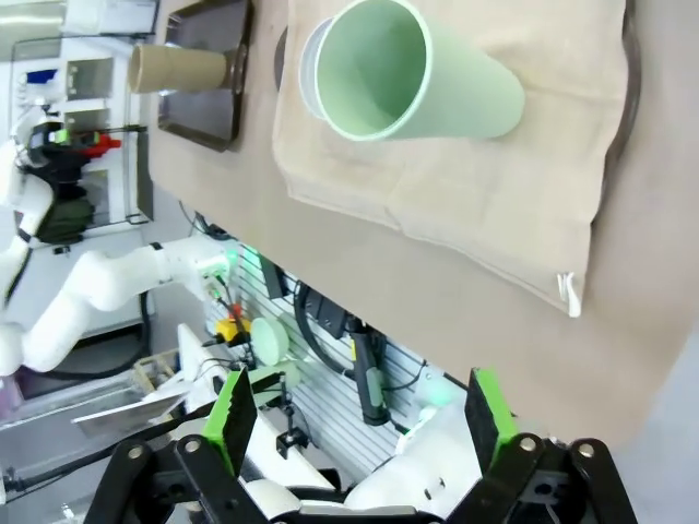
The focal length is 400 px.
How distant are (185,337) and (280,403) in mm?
589

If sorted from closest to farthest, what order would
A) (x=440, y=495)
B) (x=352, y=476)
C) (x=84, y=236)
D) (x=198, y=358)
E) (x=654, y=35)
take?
1. (x=654, y=35)
2. (x=440, y=495)
3. (x=352, y=476)
4. (x=198, y=358)
5. (x=84, y=236)

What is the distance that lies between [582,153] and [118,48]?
4.168m

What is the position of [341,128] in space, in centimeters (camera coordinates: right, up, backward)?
(-0.8, 8.4, -22.4)

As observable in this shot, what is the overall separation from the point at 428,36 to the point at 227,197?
0.576 m

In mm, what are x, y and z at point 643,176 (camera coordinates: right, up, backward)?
(218, 71, -237)

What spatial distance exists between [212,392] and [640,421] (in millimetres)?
1174

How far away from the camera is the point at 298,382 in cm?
90.2

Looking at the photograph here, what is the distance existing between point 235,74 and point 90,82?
11.798ft

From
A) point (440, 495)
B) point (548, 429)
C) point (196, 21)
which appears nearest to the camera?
point (548, 429)

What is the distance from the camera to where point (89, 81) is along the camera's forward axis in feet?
9.425

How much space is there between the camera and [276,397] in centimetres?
87.4

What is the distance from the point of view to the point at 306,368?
2.886ft

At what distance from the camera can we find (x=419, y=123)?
20.0 cm

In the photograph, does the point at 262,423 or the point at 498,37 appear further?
the point at 262,423

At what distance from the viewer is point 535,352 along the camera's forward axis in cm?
33.5

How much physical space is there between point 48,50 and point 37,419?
11.150 feet

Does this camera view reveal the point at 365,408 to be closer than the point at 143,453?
No

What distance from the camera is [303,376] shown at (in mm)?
897

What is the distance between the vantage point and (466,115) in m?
0.222

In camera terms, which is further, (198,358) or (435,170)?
(198,358)

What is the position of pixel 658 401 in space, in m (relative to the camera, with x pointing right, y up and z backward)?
(0.257, -0.111, -0.252)

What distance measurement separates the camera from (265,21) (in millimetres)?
506
